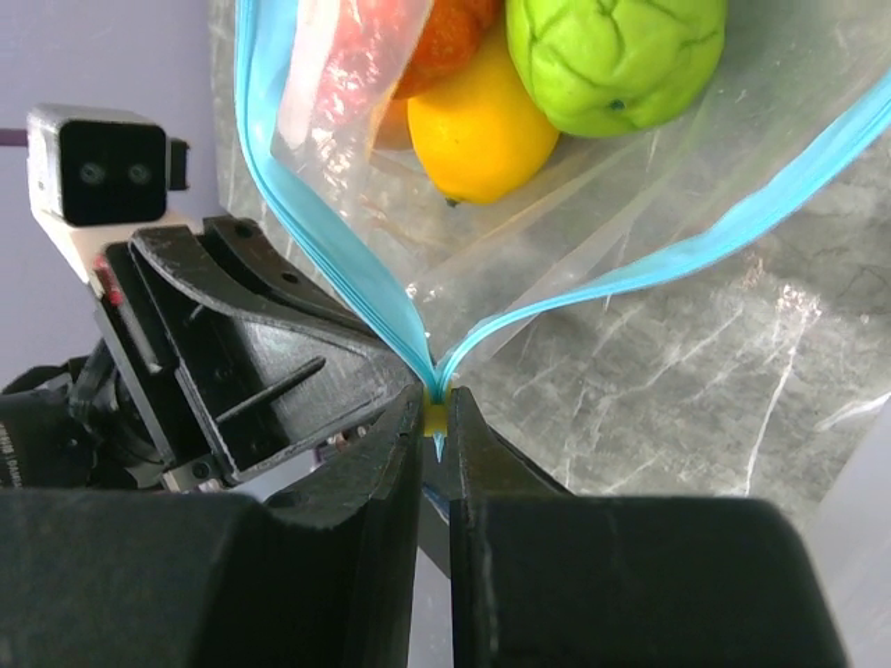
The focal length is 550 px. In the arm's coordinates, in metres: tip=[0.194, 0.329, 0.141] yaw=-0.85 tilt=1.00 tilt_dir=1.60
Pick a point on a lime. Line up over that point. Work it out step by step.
Lime: pixel (613, 56)
Where the gripper would land: (683, 316)
Error right in the image ≈ 0.006 m (measured parallel to the ground, though from here the point appears left of the landing spot)
Error up in the image ≈ 0.090 m
Image right, in the arm's axes = (cos(yaw), sin(yaw)) = (cos(-0.85), sin(-0.85)) = (0.660, -0.751)
Image up, in the arm's axes = (-sin(yaw), cos(yaw)) = (0.751, 0.660)
Move = error right · image right + error up · image up = 0.006 · (0.660, -0.751) + 0.090 · (0.751, 0.660) = (0.072, 0.055) m
Goal = tip + move = (0.194, 0.329) + (0.072, 0.055) = (0.266, 0.384) m
Distance to move = √(0.072² + 0.055²) = 0.091 m
Lined up already (within 0.02 m)? 0.091 ≥ 0.02, so no
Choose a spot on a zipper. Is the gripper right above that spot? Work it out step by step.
Zipper: pixel (383, 317)
Where the gripper would land: (683, 316)
Error right in the image ≈ -0.008 m
Error up in the image ≈ 0.023 m
Image right, in the arm's axes = (cos(yaw), sin(yaw)) = (cos(-0.85), sin(-0.85)) = (0.660, -0.751)
Image up, in the arm's axes = (-sin(yaw), cos(yaw)) = (0.751, 0.660)
Move = error right · image right + error up · image up = -0.008 · (0.660, -0.751) + 0.023 · (0.751, 0.660) = (0.012, 0.021) m
Goal = tip + move = (0.194, 0.329) + (0.012, 0.021) = (0.206, 0.350) m
Distance to move = √(0.012² + 0.021²) = 0.024 m
Lined up (within 0.02 m)? 0.024 ≥ 0.02, so no
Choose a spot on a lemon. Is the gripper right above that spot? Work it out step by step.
Lemon: pixel (474, 132)
Where the gripper would land: (683, 316)
Error right in the image ≈ -0.061 m
Error up in the image ≈ 0.072 m
Image right, in the arm's axes = (cos(yaw), sin(yaw)) = (cos(-0.85), sin(-0.85)) = (0.660, -0.751)
Image up, in the arm's axes = (-sin(yaw), cos(yaw)) = (0.751, 0.660)
Move = error right · image right + error up · image up = -0.061 · (0.660, -0.751) + 0.072 · (0.751, 0.660) = (0.014, 0.093) m
Goal = tip + move = (0.194, 0.329) + (0.014, 0.093) = (0.208, 0.422) m
Distance to move = √(0.014² + 0.093²) = 0.094 m
Lined up (within 0.02 m)? 0.094 ≥ 0.02, so no
